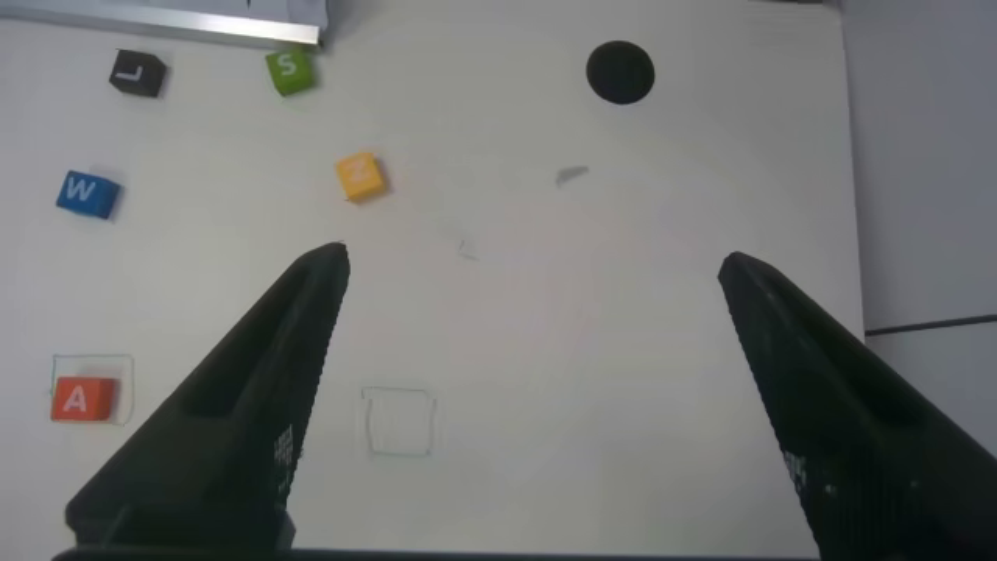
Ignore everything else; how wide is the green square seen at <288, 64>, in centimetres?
3.2 centimetres
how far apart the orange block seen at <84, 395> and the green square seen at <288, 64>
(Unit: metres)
0.286 metres
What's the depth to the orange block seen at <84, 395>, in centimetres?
35.3 centimetres
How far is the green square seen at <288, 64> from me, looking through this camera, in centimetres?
39.9 centimetres
